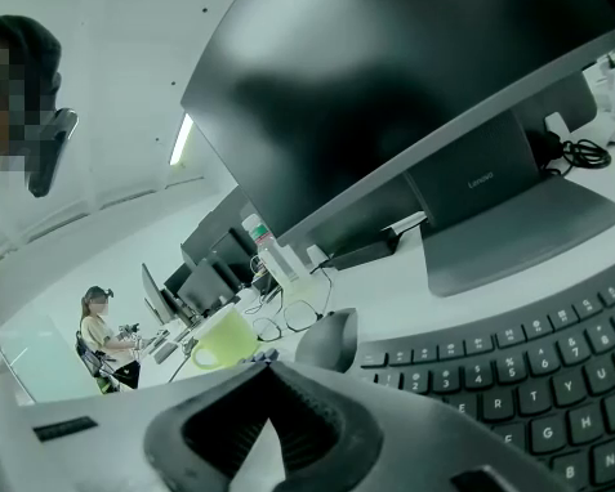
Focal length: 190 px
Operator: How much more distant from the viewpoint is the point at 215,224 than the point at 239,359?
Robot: 67.8 centimetres
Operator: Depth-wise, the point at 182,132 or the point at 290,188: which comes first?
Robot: the point at 290,188
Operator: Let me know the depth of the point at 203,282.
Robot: 90.6 centimetres
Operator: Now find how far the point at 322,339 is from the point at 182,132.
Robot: 308.6 centimetres
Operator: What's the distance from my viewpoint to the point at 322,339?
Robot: 19.0 centimetres
